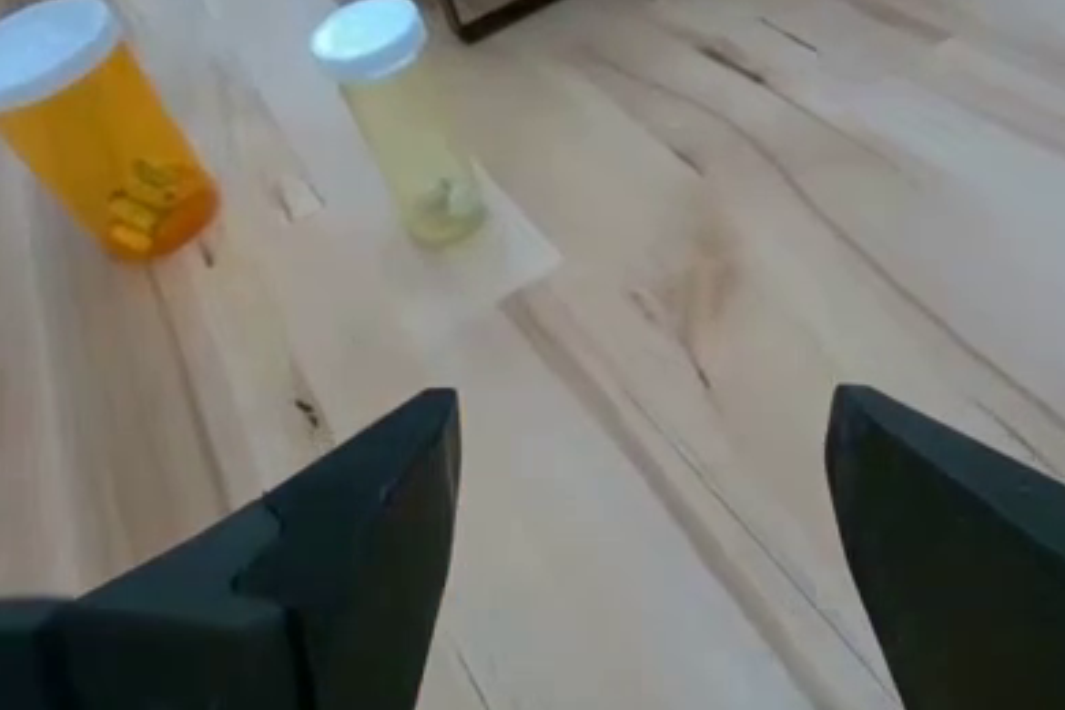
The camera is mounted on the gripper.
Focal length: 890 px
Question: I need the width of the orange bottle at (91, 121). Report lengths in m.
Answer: 0.039m

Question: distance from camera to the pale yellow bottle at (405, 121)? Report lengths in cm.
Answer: 21.5cm

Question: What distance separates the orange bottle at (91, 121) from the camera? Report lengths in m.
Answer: 0.233m

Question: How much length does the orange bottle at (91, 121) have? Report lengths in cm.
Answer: 7.6cm

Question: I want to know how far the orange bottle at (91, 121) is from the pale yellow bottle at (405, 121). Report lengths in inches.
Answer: 3.5in

